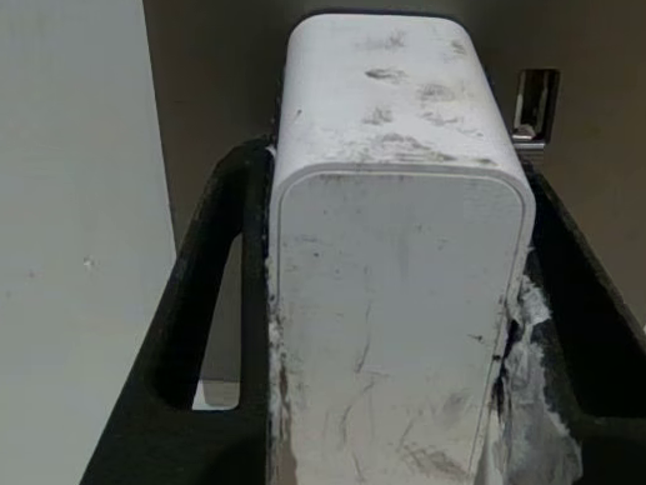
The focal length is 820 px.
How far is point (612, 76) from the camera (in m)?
0.119
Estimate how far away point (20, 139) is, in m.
0.140
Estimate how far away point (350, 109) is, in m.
0.098
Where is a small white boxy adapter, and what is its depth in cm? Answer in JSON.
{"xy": [400, 191], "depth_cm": 9.1}
